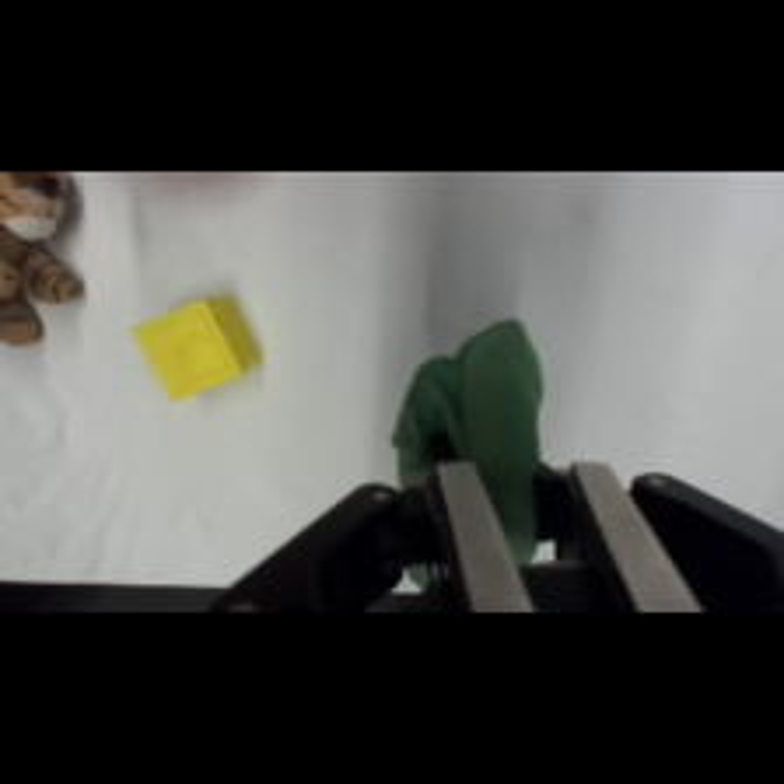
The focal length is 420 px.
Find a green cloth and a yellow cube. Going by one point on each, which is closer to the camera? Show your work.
Green cloth: pixel (484, 404), depth ~ 13.1 cm
Yellow cube: pixel (208, 344), depth ~ 28.9 cm
Comparison: 13.1 < 28.9
Answer: green cloth
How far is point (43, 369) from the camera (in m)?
0.336
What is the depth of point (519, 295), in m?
0.333
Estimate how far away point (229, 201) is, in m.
0.307
